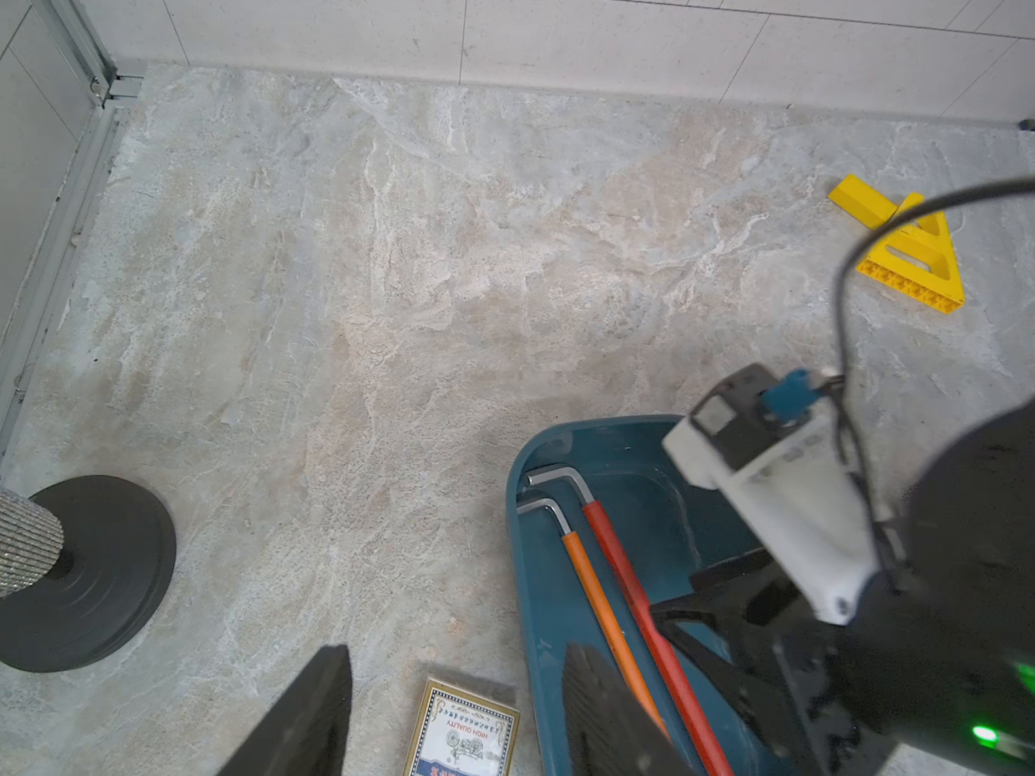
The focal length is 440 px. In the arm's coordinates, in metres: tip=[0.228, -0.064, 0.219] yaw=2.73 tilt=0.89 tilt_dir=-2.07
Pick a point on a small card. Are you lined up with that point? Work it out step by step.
Small card: pixel (467, 728)
Spot straight below the gripper: (429, 628)
Gap right in the picture ~ 0.023 m
Gap up in the picture ~ -0.049 m
Picture right, in the arm's axes = (cos(yaw), sin(yaw)) = (cos(2.73), sin(2.73)) = (-0.916, 0.400)
Picture up, in the arm's axes = (-sin(yaw), cos(yaw)) = (-0.400, -0.916)
Move = gap right * picture right + gap up * picture up = 0.023 * (-0.916, 0.400) + (-0.049) * (-0.400, -0.916) = (-0.001, 0.054) m
Target = tip + move = (0.228, -0.064) + (-0.001, 0.054) = (0.227, -0.010) m
Distance to move = sqrt((-0.001)**2 + 0.054**2) = 0.054 m
Lined up (within 0.02 m)? 0.054 >= 0.02, so no
